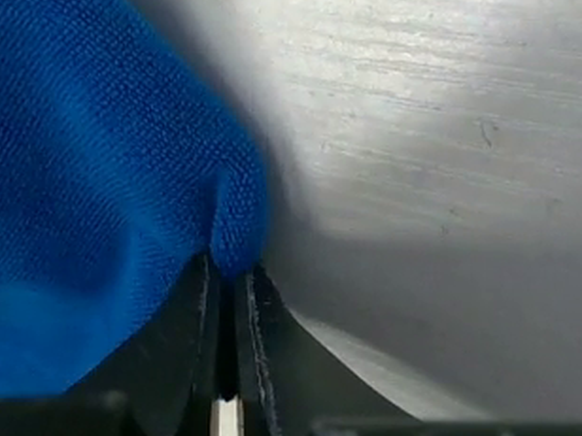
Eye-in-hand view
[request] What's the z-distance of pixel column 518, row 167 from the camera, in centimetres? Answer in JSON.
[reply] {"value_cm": 10.7}
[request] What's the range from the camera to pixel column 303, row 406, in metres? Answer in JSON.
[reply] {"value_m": 0.078}
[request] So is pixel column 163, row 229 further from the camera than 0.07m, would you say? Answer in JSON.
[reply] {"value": true}
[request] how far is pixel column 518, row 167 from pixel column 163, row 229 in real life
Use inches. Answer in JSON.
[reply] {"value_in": 2.4}
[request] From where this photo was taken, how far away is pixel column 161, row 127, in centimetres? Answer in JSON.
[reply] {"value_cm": 12.5}
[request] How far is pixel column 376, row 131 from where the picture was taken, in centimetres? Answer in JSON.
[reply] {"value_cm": 11.8}
